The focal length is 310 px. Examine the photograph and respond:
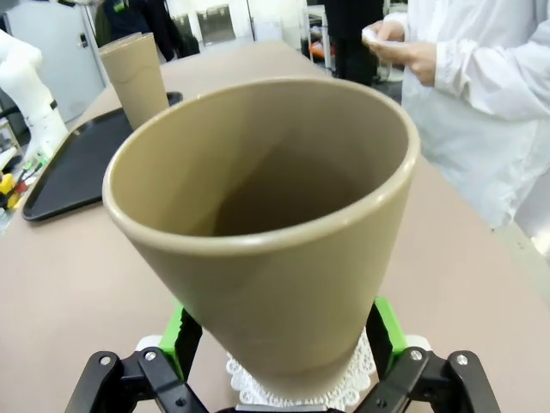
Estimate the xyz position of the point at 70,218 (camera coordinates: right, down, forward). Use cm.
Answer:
(-26.7, 0.3, 34.0)

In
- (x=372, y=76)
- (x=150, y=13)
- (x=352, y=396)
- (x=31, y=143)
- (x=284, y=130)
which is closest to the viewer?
(x=284, y=130)

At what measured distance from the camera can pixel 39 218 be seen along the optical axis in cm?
33.7

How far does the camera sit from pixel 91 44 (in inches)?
121.48

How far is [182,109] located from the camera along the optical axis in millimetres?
97

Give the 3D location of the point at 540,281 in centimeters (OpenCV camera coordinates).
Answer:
(114.5, 28.5, 98.1)

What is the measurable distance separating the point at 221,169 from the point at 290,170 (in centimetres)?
2.7

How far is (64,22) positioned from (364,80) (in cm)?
374.7

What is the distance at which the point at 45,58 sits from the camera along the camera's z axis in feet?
9.491

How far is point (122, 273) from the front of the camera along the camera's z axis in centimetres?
26.0

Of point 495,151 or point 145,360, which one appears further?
point 495,151

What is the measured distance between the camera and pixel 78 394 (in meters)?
0.069

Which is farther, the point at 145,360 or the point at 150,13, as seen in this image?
the point at 150,13

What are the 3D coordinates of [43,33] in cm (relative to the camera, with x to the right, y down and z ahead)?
(-303.4, -237.0, 268.6)

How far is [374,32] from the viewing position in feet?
1.637

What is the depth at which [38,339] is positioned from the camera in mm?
211

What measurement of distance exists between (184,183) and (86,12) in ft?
14.396

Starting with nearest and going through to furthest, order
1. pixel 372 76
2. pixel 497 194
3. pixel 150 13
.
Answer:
pixel 497 194 → pixel 372 76 → pixel 150 13

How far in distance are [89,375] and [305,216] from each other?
0.104m

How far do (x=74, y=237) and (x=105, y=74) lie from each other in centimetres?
416.5

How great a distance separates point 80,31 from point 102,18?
38.6 cm

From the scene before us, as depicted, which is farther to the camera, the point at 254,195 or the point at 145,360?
the point at 254,195

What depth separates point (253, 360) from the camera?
9.5 cm
